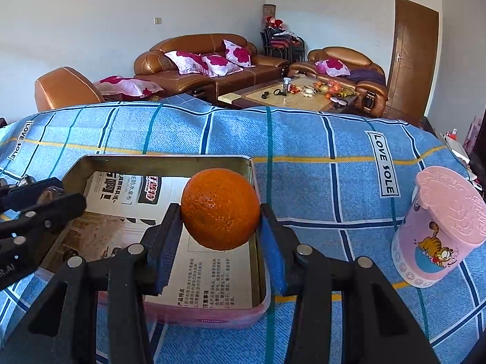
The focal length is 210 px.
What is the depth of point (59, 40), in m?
1.483
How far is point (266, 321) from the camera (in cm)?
11.5
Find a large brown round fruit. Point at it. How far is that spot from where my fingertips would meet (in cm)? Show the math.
Where the fingertips would meet: at (219, 212), depth ≈ 12.9 cm
Large brown round fruit: at (220, 203), depth ≈ 10.3 cm
Forward = object depth − fingertip depth = 10.3 − 12.9 = -2.6 cm
Right of the fingertips ≈ 0.0 cm
Down from the fingertips ≈ -1.2 cm
Total distance = √(forward² + right² + down²) = √((-2.6)² + 0.0² + (-1.2)²) = 2.9 cm
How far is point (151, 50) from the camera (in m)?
2.282
